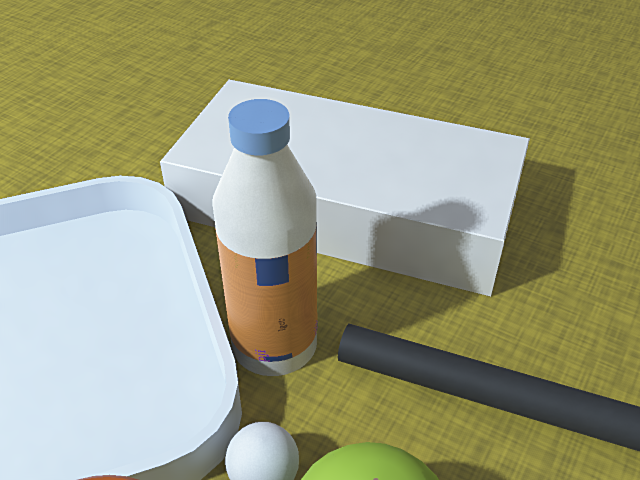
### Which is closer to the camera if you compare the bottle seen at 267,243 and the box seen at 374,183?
the bottle

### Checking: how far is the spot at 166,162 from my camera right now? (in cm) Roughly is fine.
~53 cm

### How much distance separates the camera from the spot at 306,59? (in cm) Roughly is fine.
~74 cm

